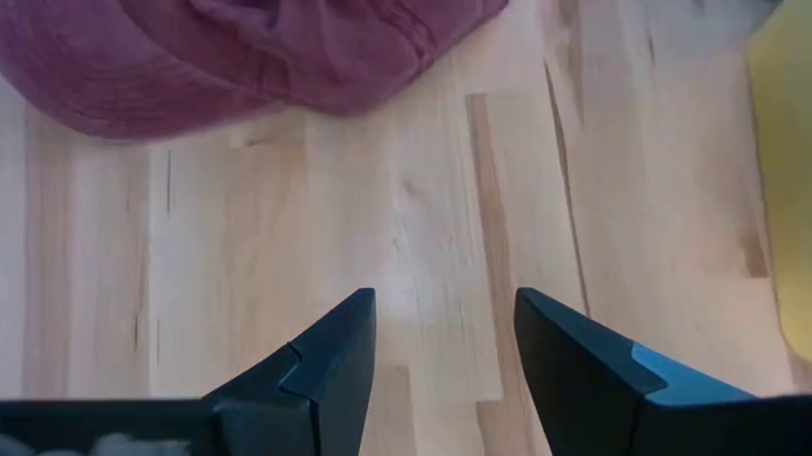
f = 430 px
Query: In the wrist view, how should the gripper be shifted to sit in line with the brim @ (78, 59), in inches?
Result: Left 6.8 inches, up 2.6 inches.
Query: Quick one: in the hand's frame, is the maroon hat @ (140, 68) up or down from the tool line, and how far, in inches?
Result: Up 2.4 inches.
Query: Please report the left/right offset of the yellow bin @ (795, 46) from the gripper. In inches, please.
Result: Right 6.0 inches.
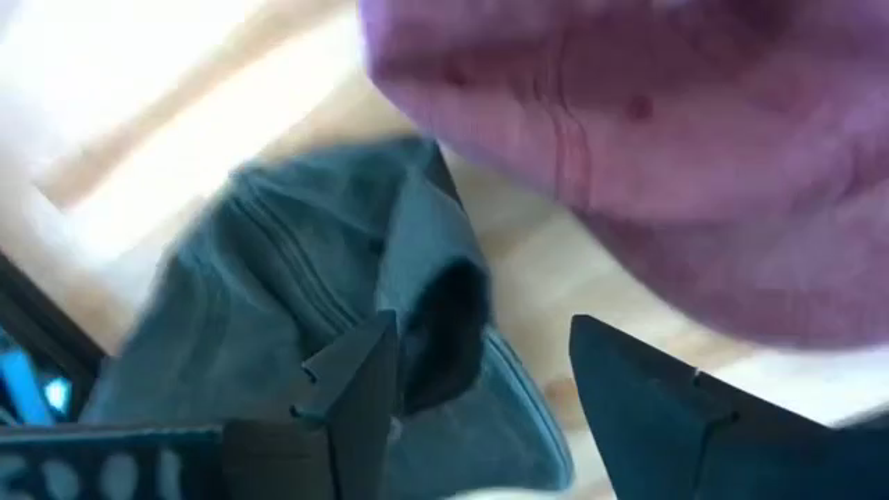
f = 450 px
Query: In the wrist view, how should the gripper be shifted to sit in line with the maroon hat @ (686, 113), in inches?
Result: Right 4.0 inches, up 1.8 inches.
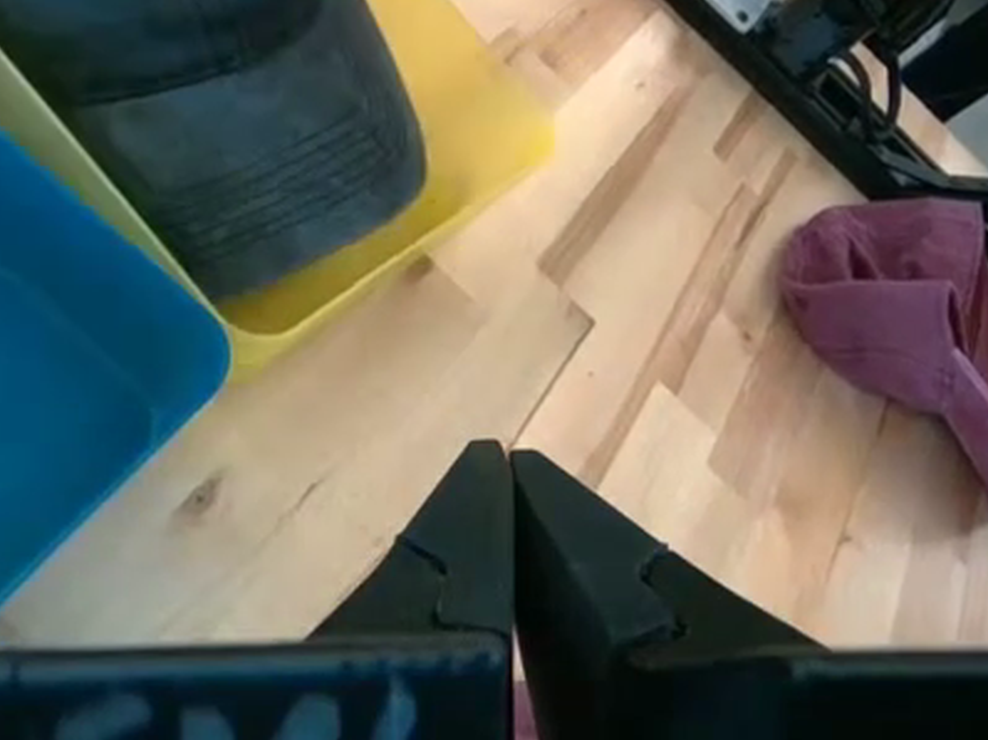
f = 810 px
Query: In the wrist view, how should the gripper be shifted to sit in line with the brim @ (263, 159), in inches?
Result: Left 3.2 inches, up 0.7 inches.
